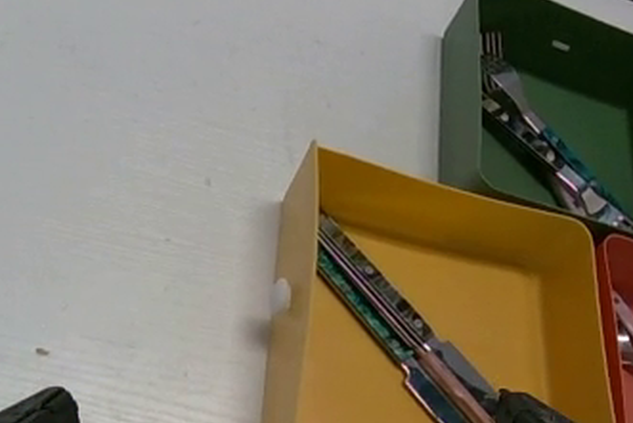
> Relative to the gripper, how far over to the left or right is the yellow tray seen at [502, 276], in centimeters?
The left-right offset of the yellow tray seen at [502, 276] with respect to the end effector is 13.7 centimeters right.
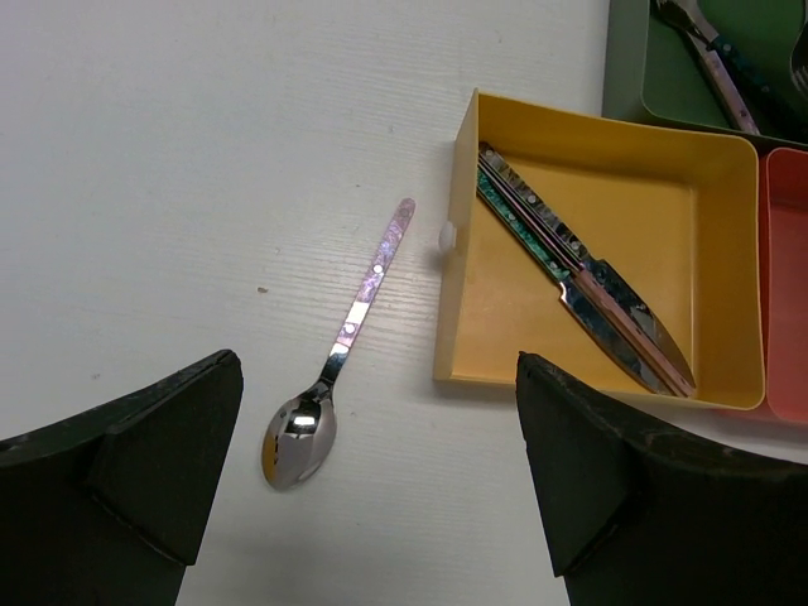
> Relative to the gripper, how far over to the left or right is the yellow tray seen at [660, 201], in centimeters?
The left-right offset of the yellow tray seen at [660, 201] with respect to the end effector is 20.9 centimeters right.
